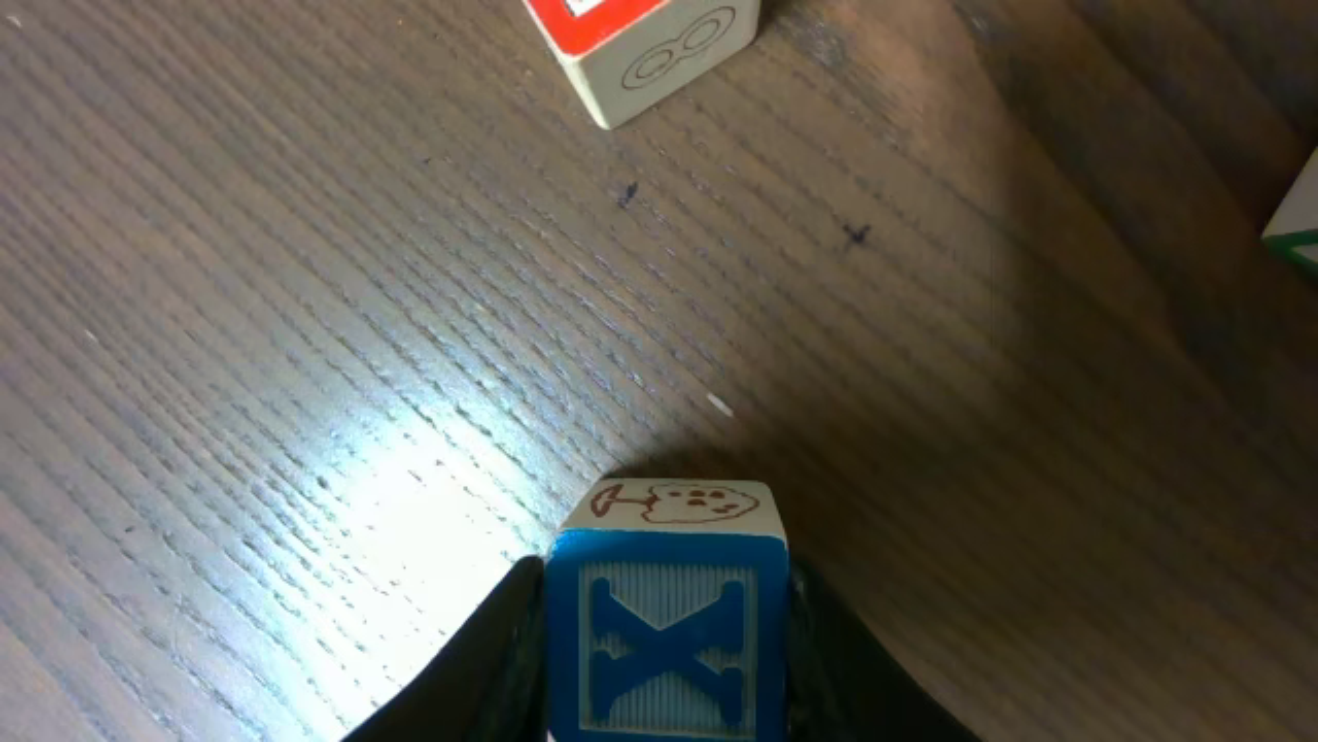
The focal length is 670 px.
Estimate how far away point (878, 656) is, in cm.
6.5
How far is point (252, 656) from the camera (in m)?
0.12
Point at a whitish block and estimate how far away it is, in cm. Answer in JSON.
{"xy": [666, 574], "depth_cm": 8.4}
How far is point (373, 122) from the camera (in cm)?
11.6
